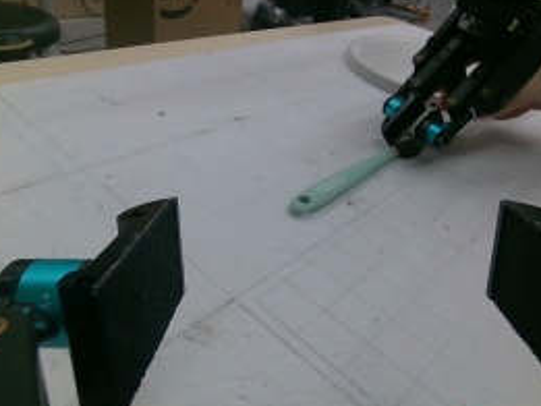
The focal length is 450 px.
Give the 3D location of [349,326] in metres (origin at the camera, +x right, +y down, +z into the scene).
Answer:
(0.034, 0.053, 0.191)

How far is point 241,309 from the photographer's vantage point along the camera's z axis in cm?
19.0

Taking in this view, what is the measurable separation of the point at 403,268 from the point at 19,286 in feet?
0.618

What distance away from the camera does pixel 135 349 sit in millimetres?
80

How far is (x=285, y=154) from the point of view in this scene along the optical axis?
0.310 meters

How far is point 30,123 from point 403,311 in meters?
0.255

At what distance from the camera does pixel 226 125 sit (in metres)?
0.333

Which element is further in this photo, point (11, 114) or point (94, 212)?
point (11, 114)

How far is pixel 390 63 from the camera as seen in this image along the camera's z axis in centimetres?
48.3

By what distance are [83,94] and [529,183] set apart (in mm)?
342

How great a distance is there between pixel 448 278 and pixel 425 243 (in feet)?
0.093

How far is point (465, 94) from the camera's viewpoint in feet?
0.994

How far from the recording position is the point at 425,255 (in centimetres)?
23.9

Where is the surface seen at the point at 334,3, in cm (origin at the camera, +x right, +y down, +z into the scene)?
(33.6, -104.1, 231.9)

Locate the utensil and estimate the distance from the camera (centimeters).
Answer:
(340, 187), 27.5 centimeters

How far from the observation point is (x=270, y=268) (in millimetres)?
214

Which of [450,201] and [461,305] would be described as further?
[450,201]
